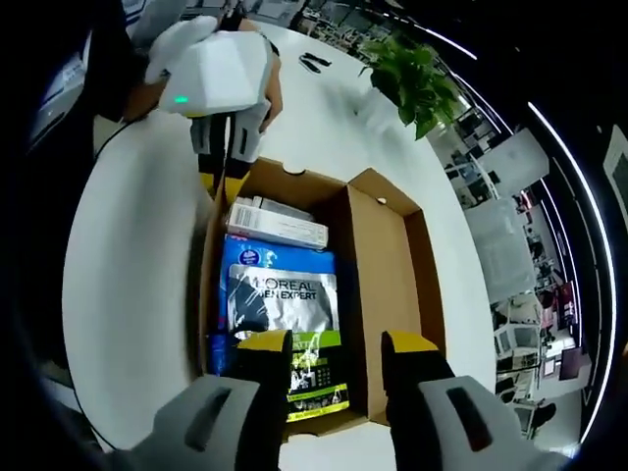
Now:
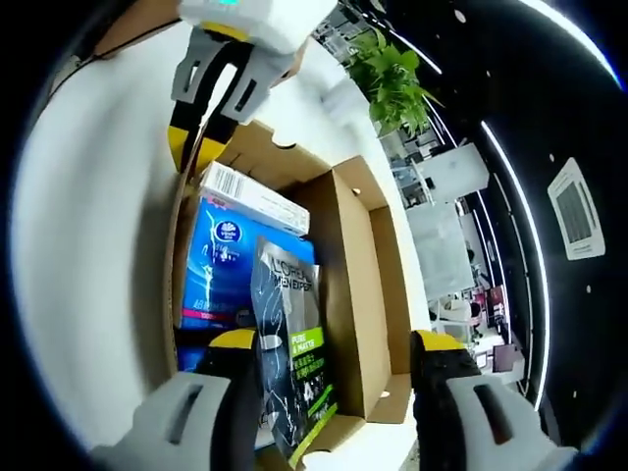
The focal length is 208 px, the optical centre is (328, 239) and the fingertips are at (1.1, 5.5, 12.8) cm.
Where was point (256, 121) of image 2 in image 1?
[261, 158]
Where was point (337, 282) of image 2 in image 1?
[355, 287]
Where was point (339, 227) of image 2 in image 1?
[352, 238]
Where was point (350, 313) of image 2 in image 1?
[360, 316]
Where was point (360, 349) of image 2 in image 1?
[367, 350]
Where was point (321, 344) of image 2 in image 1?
[336, 345]
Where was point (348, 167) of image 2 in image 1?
[363, 180]
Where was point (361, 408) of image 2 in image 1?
[366, 407]
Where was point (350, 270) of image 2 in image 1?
[364, 276]
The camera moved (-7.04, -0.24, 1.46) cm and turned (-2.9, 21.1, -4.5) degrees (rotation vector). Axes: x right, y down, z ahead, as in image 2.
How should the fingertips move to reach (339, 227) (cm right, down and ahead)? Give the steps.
Match in image 1: (352, 238)
Lens distortion: small
Corrected for the turn = (352, 238) rotated by (2.9, -21.1, 4.5) degrees = (275, 226)
Disparity in x = 275 − 339 = -64 px
Pixels from centre = 275 − 328 = -53 px
Depth = (focal length × move right − pixels from centre × move ahead) ÷ disparity = (208 × (-7.04) − (-53) × 1.46) ÷ (-64) = (-1464.32 − (-77.38)) ÷ (-64) = -1386.94 ÷ (-64) = 21.7 cm
Right of the camera = (x − centre x) × depth ÷ focal length = (339 − 328) × 21.7 ÷ 208 = 1.1 cm
Down from the camera = (y − centre y) × depth ÷ focal length = (227 − 239) × 21.7 ÷ 208 = -1.3 cm
From the fingertips = (right, down, depth) − fingertips = (1.1, -1.3, 21.7) − (1.1, 5.5, 12.8) = (0.0, -6.8, 8.9) cm
Between the fingers? no
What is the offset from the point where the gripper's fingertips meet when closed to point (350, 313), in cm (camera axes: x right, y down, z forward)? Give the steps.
Match in image 1: (360, 316)
Lens distortion: small
Corrected for the turn = (360, 316) rotated by (2.9, -21.1, 4.5) degrees = (277, 305)
Disparity in x = 277 − 350 = -73 px
Pixels from centre = 277 − 328 = -51 px
Depth = (focal length × move right − pixels from centre × move ahead) ÷ disparity = (208 × (-7.04) − (-51) × 1.46) ÷ (-73) = (-1464.32 − (-74.46)) ÷ (-73) = -1389.86 ÷ (-73) = 19.0 cm
Right of the camera ≈ 2.1 cm
Down from the camera ≈ 7.1 cm
From the fingertips = (right, down, depth) − fingertips = (2.1, 7.1, 19.0) − (1.1, 5.5, 12.8) = (1.0, 1.6, 6.2) cm
Between the fingers? no
